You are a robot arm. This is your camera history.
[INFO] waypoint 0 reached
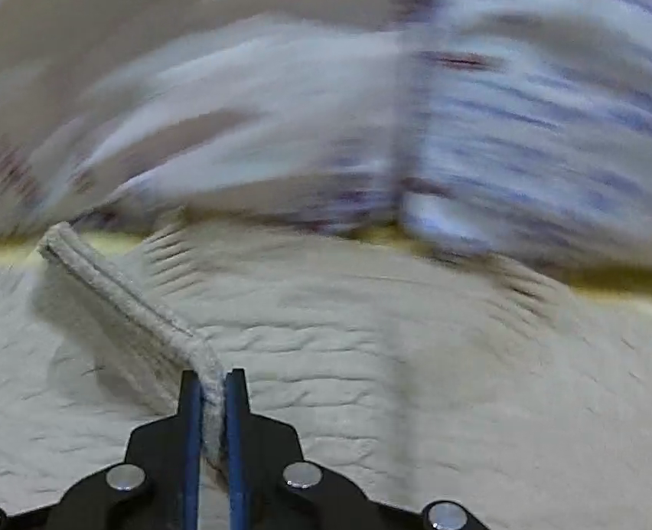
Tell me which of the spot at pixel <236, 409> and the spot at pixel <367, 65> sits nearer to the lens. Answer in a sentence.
It's the spot at pixel <236, 409>.
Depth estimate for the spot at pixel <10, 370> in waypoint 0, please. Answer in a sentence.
I'd estimate 18.9 cm.
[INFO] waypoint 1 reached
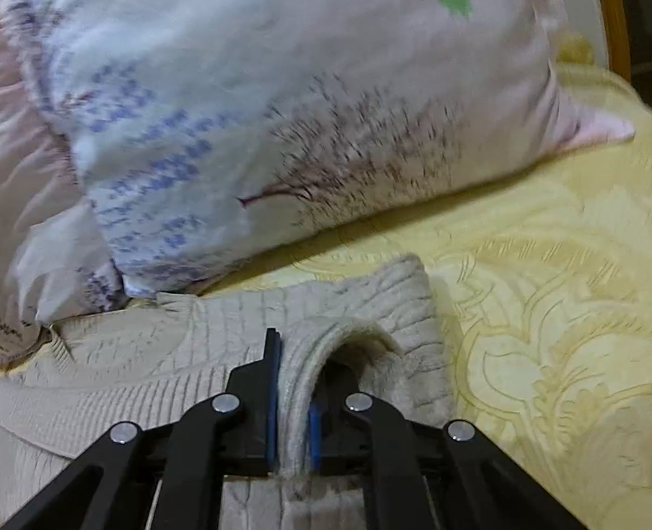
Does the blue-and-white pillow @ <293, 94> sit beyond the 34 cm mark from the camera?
no
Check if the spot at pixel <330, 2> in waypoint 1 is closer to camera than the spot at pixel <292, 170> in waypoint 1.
yes
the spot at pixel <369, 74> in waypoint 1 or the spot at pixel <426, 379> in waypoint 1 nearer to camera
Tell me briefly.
Closer: the spot at pixel <426, 379> in waypoint 1
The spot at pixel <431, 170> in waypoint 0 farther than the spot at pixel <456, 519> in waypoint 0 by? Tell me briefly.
Approximately 16.1 cm.
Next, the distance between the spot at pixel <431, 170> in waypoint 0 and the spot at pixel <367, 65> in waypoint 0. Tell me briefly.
roughly 6.1 cm
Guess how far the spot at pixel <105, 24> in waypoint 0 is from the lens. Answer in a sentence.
The spot at pixel <105, 24> in waypoint 0 sits about 19.3 cm away.
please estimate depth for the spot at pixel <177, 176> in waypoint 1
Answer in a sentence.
That's 18.6 cm.
